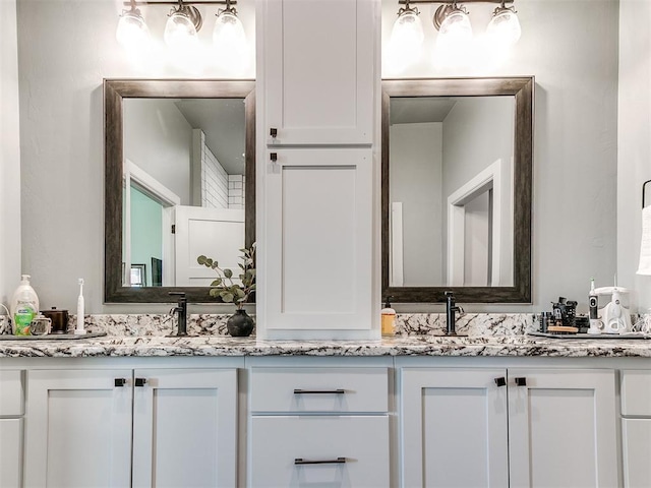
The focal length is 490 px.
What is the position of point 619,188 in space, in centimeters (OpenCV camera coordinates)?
(134, -25, 222)

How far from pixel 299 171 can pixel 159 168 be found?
77cm

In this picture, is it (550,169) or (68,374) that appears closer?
(68,374)

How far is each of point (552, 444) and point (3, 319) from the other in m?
2.21

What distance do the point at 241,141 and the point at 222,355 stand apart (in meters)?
1.03

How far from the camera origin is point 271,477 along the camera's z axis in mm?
1679

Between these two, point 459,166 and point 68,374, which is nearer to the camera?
point 68,374

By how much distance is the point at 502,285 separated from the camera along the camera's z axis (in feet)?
7.28

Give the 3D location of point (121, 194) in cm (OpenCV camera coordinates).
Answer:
(-93, -22, 222)

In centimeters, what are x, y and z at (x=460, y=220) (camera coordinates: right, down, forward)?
(61, -11, 221)

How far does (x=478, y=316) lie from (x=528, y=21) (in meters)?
1.39

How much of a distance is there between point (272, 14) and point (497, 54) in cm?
107

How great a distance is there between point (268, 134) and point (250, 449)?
1144 millimetres

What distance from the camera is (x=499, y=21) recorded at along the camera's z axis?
7.18 feet

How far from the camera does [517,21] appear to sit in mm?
2189

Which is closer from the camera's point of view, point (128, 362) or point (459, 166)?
point (128, 362)

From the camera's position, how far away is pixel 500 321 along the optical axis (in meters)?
2.19

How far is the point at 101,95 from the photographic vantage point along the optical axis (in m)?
2.24

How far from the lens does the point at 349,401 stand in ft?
5.53

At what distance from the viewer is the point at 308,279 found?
1.85 metres

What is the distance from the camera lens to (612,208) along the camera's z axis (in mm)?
2232
